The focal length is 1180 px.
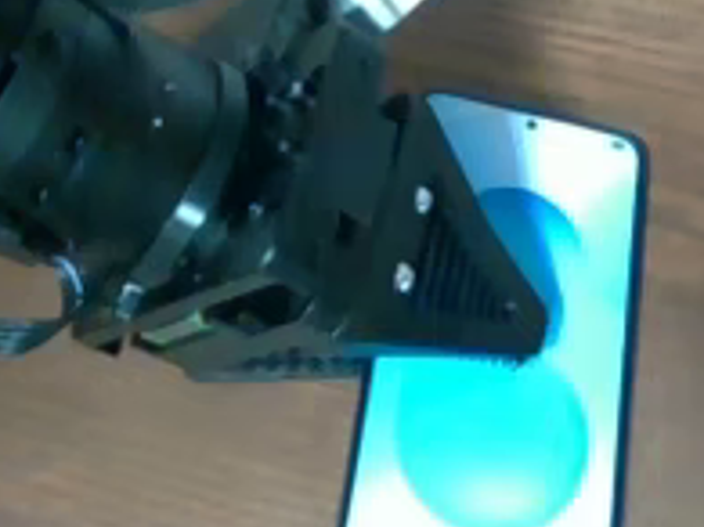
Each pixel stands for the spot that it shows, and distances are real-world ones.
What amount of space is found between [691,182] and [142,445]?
7.33 inches

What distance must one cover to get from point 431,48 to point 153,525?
0.18 metres

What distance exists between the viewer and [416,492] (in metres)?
0.33

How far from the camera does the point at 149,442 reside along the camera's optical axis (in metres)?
0.36

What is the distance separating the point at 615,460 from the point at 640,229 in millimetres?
74

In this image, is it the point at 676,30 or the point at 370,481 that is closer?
the point at 370,481

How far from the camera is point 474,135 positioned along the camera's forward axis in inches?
14.17

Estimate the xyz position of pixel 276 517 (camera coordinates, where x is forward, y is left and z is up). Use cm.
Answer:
(34.6, 2.0, -7.3)

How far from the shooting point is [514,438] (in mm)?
325

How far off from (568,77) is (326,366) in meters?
0.14

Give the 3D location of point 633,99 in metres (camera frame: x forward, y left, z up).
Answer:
(0.377, -0.094, 0.054)

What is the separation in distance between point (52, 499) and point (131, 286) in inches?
4.63

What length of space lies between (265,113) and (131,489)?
5.47 inches

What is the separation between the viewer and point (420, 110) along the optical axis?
0.29m

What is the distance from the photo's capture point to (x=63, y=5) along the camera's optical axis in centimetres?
25.1

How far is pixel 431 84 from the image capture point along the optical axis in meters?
0.40

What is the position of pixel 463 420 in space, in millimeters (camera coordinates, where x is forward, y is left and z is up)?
(330, -33, -44)

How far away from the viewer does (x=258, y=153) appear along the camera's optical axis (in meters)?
0.27

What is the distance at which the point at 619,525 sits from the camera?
0.32 meters
